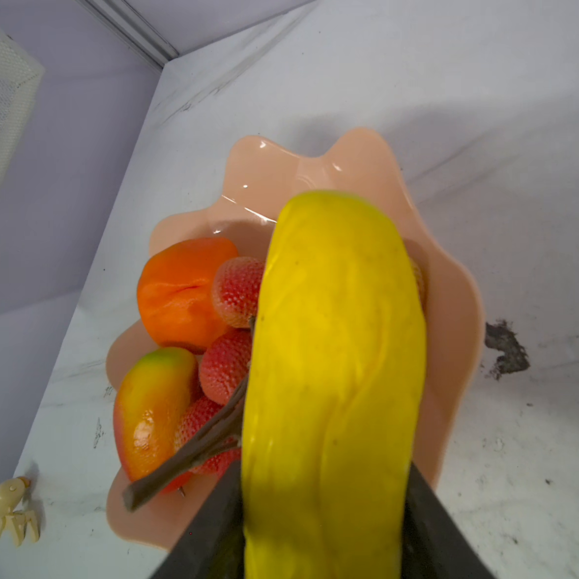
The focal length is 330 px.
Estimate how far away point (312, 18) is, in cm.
33.0
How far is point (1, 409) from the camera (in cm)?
47.1
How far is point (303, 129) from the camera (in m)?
0.30
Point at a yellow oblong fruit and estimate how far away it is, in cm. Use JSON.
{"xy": [337, 382], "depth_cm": 6.7}
